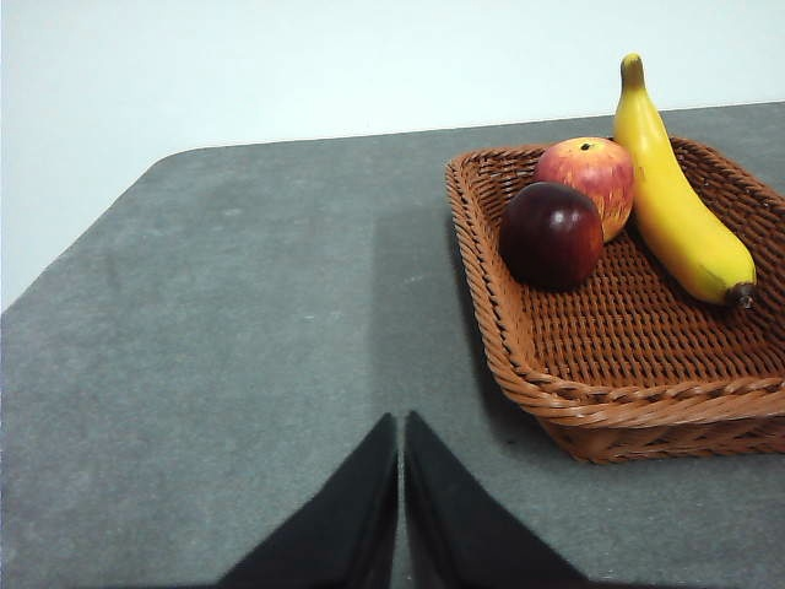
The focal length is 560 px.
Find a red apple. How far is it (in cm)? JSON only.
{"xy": [593, 165], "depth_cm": 36.6}
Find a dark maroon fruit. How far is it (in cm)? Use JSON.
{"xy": [552, 223], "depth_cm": 32.7}
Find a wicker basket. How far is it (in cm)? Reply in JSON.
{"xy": [631, 368], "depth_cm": 29.2}
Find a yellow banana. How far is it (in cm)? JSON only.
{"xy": [699, 250], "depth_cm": 31.7}
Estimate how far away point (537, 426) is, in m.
0.28
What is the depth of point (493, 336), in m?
0.24
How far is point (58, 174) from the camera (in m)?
0.70
